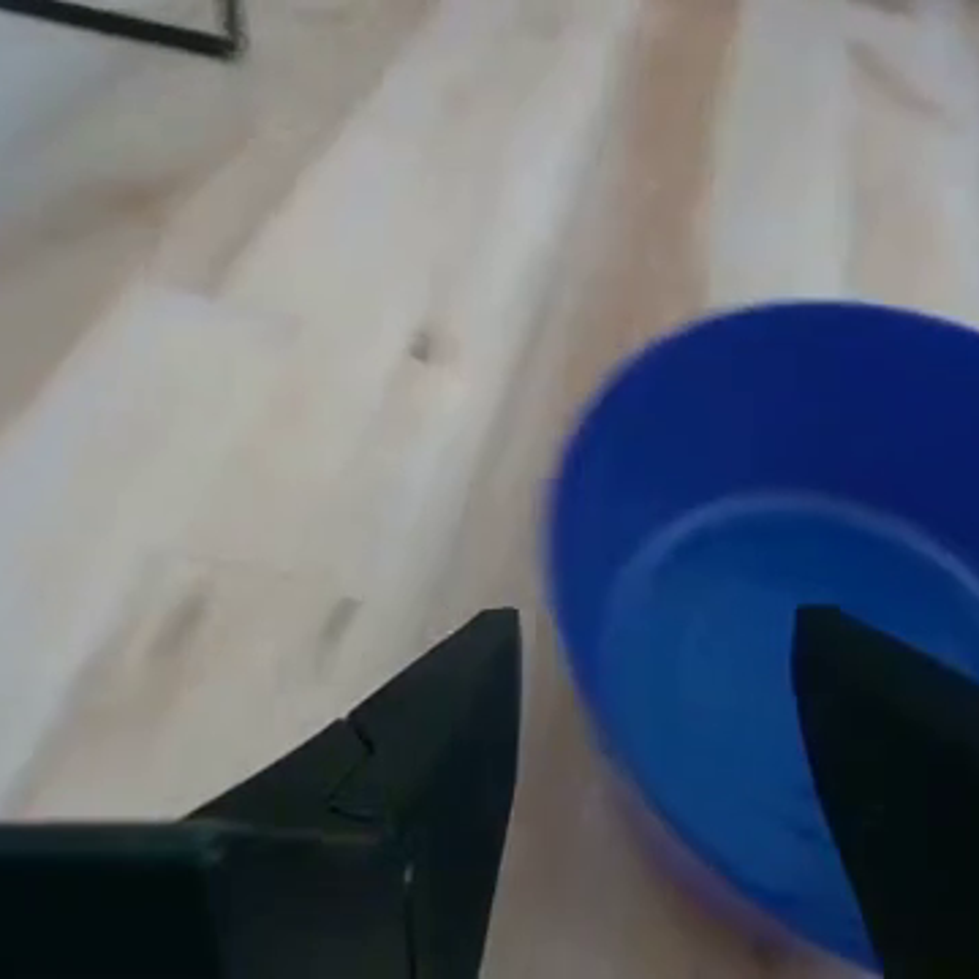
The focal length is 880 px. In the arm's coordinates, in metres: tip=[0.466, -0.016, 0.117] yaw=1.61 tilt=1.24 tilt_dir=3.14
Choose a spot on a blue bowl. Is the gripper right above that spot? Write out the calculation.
Blue bowl: at (836, 452)
Going straight down, the gripper lands at: (603, 883)
Gap right in the image ≈ 0.047 m
Gap up in the image ≈ 0.082 m
Image right, in the arm's axes = (cos(yaw), sin(yaw)) = (cos(1.61), sin(1.61)) = (-0.039, 0.999)
Image up, in the arm's axes = (-sin(yaw), cos(yaw)) = (-0.999, -0.039)
Move = gap right * image right + gap up * image up = 0.047 * (-0.039, 0.999) + 0.082 * (-0.999, -0.039) = (-0.084, 0.044) m
Target = tip + move = (0.466, -0.016) + (-0.084, 0.044) = (0.382, 0.028) m
Length of the move = sqrt((-0.084)^2 + 0.044^2) = 0.095 m
Lined up (within 0.02 m)? 0.095 >= 0.02, so no
